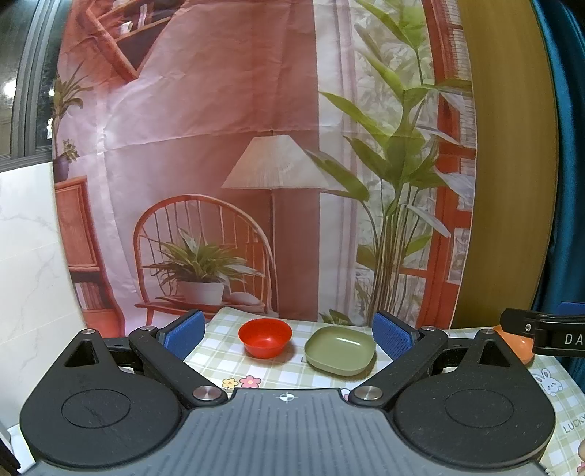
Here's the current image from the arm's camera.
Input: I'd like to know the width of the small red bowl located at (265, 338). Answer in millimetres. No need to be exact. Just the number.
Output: 111
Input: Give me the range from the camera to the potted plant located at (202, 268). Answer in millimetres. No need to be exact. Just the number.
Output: 712
